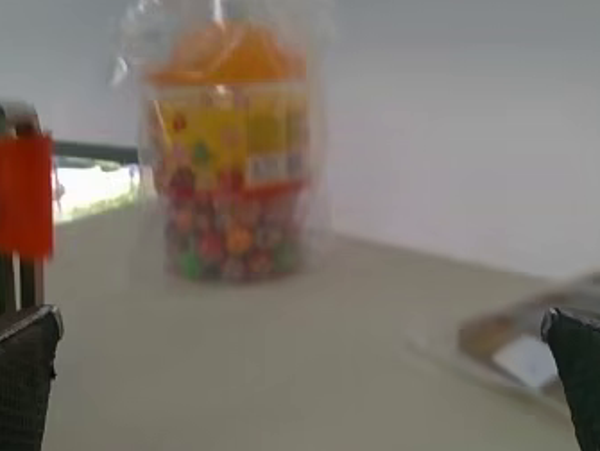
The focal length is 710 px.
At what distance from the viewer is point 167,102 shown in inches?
22.78

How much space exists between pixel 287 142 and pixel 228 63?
0.338 feet

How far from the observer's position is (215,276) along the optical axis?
652 millimetres

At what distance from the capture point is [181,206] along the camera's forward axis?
24.69 inches

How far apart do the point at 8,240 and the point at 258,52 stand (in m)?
0.483

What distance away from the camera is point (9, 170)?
0.167m

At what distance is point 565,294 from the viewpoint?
0.576 m

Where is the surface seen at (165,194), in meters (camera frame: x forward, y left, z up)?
(0.625, 0.120, 0.028)

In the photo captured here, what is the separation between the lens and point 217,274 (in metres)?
0.651

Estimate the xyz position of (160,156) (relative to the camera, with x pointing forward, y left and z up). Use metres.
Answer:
(0.603, 0.120, 0.059)

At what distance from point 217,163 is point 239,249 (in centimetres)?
8.6

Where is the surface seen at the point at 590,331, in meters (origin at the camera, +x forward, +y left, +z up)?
(0.095, -0.037, -0.014)

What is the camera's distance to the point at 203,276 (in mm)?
655

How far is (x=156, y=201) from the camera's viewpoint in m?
0.630

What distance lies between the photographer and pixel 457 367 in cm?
48.9
